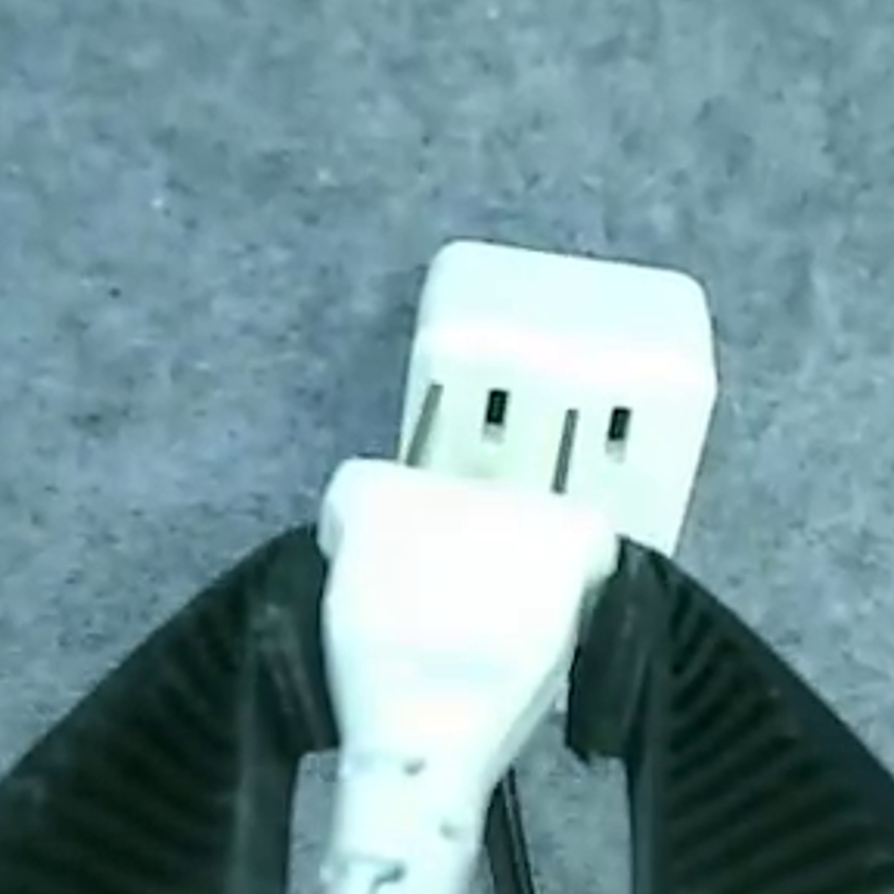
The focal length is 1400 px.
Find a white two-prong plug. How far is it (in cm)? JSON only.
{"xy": [451, 631], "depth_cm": 11.6}
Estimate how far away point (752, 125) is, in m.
0.145
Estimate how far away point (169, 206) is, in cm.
15.0
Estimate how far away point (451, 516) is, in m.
0.123
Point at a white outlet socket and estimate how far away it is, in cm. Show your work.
Location: (566, 370)
Opposite edges: (413, 346), (708, 422)
Apparent size = sqrt((708 - 413)**2 + (422 - 346)**2) = 305 px
Real size ~ 2.9 cm
Distance from the camera = focal length * real size / apparent size = 1400 * 2.9 / 305 = 13.3 cm
